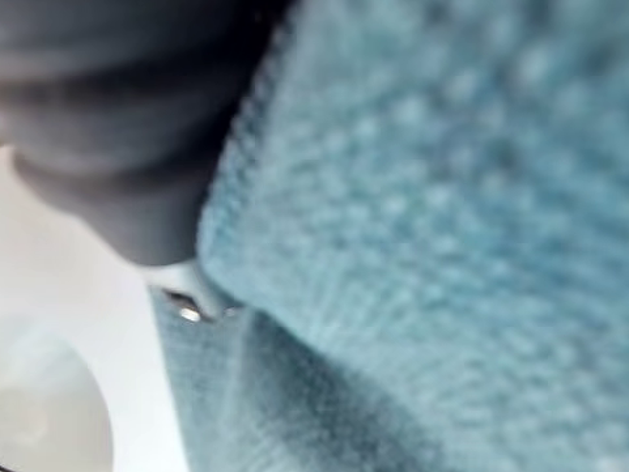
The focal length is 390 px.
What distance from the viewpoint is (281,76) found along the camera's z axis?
68 millimetres

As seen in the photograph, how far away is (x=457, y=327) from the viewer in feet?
0.233

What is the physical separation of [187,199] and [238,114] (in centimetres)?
1.9

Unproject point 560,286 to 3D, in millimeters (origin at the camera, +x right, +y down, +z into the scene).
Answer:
(37, 8, 62)

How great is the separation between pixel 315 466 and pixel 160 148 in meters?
0.082

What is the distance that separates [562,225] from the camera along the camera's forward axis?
0.058m

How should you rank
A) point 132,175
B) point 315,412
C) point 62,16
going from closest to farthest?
point 62,16 → point 132,175 → point 315,412

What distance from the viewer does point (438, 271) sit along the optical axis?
2.58 inches

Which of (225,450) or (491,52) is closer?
(491,52)

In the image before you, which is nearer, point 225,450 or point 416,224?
point 416,224

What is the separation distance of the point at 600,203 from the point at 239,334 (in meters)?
0.080

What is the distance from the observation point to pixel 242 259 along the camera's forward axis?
84 millimetres

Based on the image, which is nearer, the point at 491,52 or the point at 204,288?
the point at 491,52

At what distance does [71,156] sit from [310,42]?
0.043 m

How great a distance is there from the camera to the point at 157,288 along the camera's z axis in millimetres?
94

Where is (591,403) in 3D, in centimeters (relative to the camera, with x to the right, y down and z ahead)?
(4.4, 2.7, 6.5)

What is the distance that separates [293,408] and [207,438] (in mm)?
30

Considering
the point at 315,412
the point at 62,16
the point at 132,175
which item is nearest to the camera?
the point at 62,16

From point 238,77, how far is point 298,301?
0.148 feet

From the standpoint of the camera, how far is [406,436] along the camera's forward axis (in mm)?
81

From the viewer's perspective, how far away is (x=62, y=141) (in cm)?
6.0

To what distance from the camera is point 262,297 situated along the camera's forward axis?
3.55 inches

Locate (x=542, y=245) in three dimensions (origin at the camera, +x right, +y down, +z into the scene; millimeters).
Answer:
(33, 1, 60)
